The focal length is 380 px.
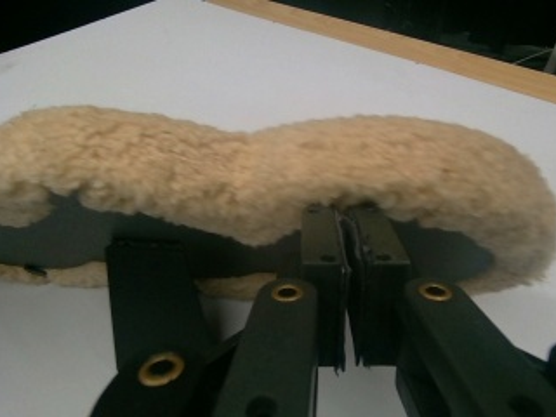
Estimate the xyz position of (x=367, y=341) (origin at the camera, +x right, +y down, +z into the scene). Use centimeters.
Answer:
(1.9, 2.8, 7.8)

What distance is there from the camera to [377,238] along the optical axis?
8.2 centimetres

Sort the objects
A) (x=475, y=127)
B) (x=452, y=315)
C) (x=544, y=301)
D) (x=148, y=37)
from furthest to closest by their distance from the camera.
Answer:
(x=148, y=37) > (x=475, y=127) > (x=544, y=301) > (x=452, y=315)

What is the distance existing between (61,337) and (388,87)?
1.046 ft

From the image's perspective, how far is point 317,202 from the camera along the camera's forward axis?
0.108 meters

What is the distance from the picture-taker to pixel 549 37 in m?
1.554

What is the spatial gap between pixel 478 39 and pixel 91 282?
207.3cm

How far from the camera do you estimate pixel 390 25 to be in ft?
5.581

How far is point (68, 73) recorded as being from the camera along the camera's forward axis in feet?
1.336

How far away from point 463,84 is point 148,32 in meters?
0.372

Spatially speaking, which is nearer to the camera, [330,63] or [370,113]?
[370,113]

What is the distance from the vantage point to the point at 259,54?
415 millimetres

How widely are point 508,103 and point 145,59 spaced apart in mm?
369

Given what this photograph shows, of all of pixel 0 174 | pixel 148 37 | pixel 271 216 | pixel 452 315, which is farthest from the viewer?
pixel 148 37

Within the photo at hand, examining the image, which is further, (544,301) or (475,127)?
(475,127)

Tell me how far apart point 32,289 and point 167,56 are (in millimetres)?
293

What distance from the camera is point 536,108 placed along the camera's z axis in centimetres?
31.2

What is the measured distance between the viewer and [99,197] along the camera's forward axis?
0.114m

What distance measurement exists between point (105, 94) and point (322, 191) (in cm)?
33.8

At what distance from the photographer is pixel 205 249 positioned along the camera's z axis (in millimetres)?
172

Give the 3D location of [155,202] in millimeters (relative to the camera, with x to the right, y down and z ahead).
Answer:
(-34, -2, 109)

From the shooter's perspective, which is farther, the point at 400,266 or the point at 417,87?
the point at 417,87

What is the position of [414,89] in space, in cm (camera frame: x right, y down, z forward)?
(12.9, -11.2, 34.7)
